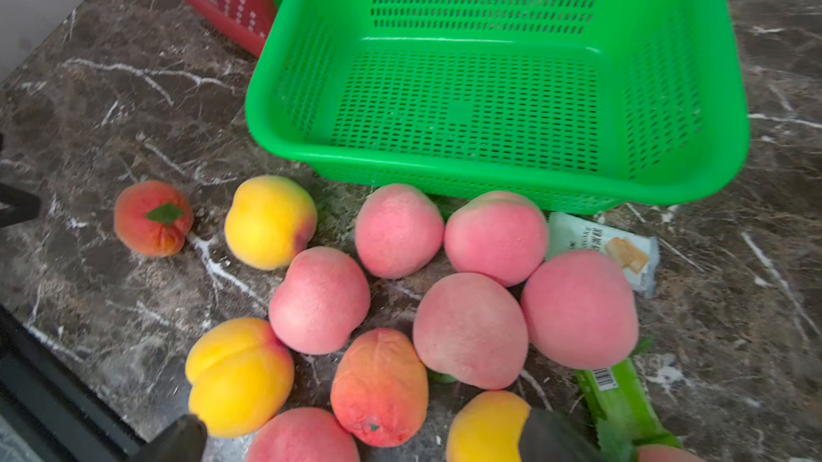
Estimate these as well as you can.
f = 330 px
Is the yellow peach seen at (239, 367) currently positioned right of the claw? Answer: no
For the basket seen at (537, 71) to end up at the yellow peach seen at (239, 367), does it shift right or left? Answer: left
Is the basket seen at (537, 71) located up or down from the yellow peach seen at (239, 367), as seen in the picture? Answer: up
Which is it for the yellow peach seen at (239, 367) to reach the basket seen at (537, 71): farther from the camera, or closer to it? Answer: farther
